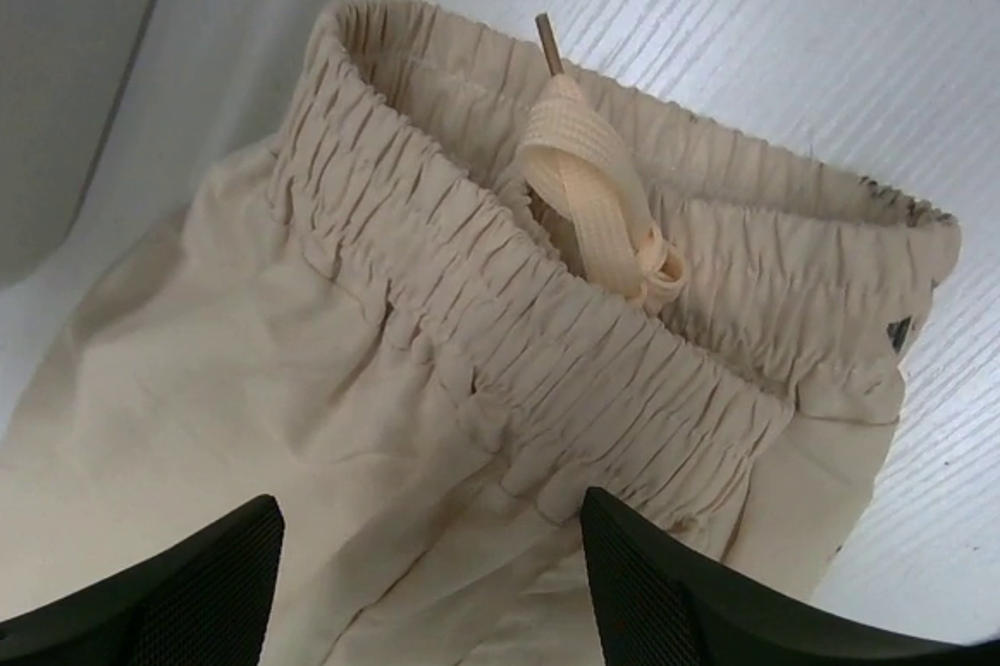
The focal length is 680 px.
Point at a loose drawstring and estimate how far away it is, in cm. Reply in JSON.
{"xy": [596, 191], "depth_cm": 14.4}
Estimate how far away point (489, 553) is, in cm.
17.9
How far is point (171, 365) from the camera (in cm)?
20.7
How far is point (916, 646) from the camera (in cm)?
6.8
